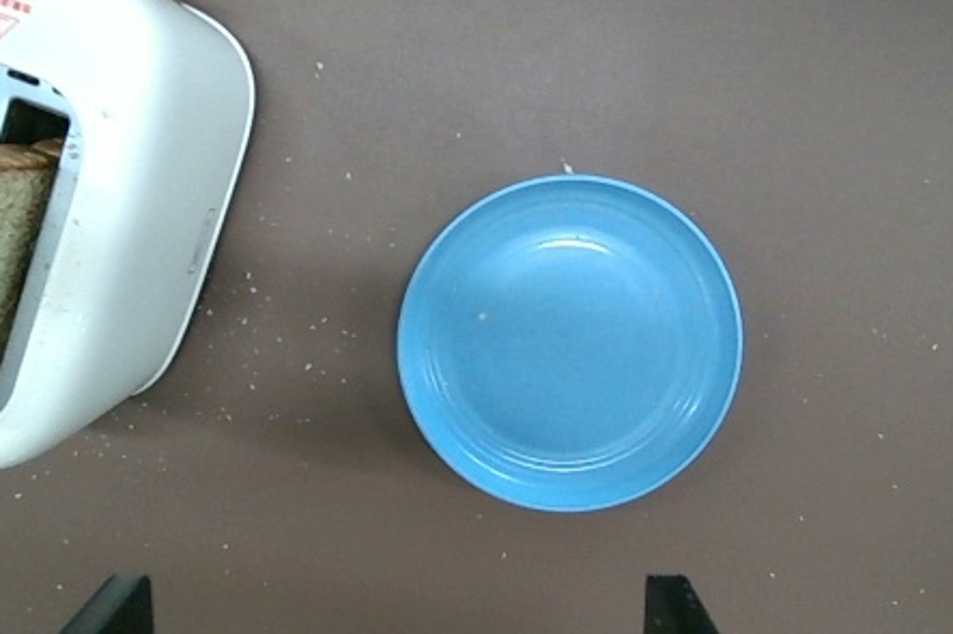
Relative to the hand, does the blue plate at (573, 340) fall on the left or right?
Right.
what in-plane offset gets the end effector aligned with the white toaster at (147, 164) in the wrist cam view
Left by 11.5 centimeters; up by 9.3 centimeters.
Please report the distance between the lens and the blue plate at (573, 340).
Approx. 49.6 centimeters.
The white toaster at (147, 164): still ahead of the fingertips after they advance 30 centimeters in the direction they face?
No.
